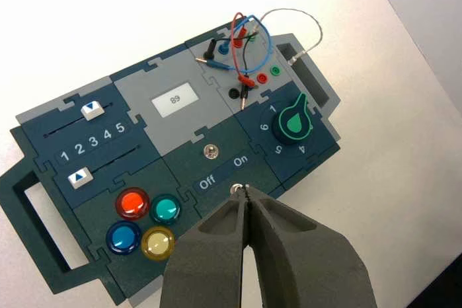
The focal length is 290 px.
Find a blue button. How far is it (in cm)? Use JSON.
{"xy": [123, 232], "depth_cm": 27.4}
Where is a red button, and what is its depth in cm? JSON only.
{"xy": [131, 203], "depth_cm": 28.2}
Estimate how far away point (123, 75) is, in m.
0.324
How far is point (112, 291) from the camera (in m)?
0.267
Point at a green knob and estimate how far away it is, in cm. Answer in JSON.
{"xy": [293, 126], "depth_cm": 33.8}
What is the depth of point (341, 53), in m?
0.530
